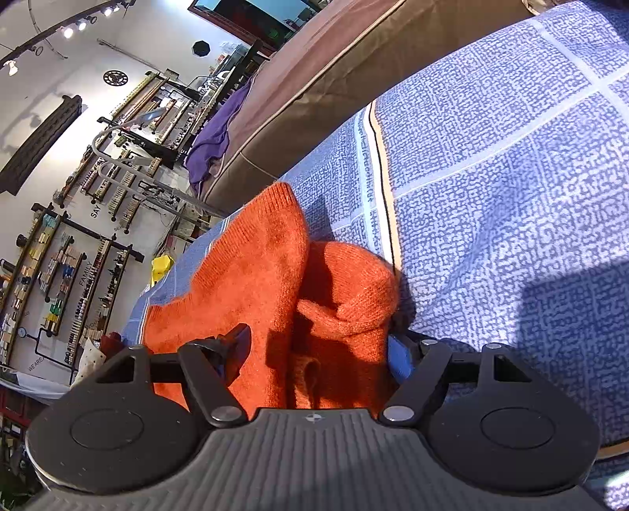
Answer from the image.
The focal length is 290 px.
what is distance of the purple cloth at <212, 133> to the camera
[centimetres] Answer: around 84.9 centimetres
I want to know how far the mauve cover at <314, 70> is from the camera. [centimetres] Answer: around 56.1 centimetres
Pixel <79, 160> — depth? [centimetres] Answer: around 236.7 centimetres
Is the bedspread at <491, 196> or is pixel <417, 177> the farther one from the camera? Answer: pixel <417, 177>
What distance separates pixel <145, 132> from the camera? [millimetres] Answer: around 3231 millimetres
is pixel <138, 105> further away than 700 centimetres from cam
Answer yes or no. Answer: no
